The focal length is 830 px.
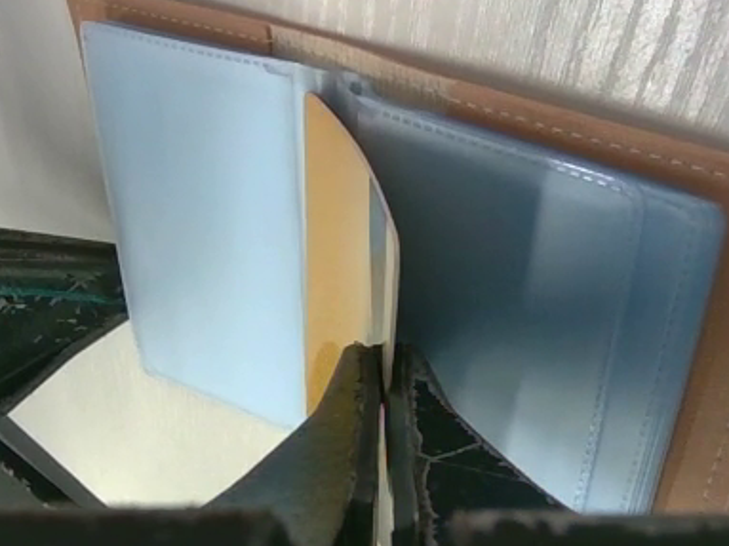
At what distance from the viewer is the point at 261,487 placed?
3.28 inches

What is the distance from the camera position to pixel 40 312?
0.680 feet

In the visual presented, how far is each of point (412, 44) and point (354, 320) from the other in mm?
55

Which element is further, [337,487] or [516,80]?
[516,80]

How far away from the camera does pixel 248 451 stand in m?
0.240

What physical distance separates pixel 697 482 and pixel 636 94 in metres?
0.066

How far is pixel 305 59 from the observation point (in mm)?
157

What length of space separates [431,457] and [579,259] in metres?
0.052

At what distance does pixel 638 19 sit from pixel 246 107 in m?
0.079

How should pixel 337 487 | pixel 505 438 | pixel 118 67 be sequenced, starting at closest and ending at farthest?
pixel 337 487 < pixel 505 438 < pixel 118 67

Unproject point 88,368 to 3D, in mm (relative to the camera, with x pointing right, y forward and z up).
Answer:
(-95, 287, -33)

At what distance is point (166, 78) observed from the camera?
0.559 ft

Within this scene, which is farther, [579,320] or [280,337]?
[280,337]

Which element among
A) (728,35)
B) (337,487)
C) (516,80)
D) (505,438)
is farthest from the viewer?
(505,438)

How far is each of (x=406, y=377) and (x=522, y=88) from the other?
5.0 cm

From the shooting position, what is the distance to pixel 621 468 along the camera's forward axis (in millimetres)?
142

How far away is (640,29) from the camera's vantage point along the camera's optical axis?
114 millimetres

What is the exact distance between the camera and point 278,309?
18.4cm

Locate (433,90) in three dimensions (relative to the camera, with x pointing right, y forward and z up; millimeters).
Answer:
(12, 140, 31)

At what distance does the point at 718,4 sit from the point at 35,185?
20.7 centimetres

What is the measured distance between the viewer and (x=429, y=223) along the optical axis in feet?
0.480

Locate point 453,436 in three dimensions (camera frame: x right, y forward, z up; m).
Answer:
(0.011, 0.098, -0.019)
